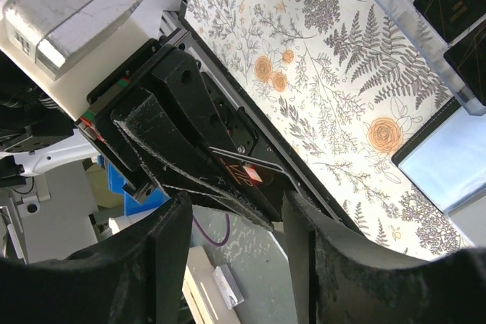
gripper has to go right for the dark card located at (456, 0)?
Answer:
yes
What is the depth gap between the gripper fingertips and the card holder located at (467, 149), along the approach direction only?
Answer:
0.103 m
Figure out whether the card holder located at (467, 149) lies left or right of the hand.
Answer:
right
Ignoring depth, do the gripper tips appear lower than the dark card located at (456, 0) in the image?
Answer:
yes
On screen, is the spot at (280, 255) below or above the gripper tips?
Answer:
below
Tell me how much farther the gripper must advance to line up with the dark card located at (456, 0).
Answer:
0.194 m
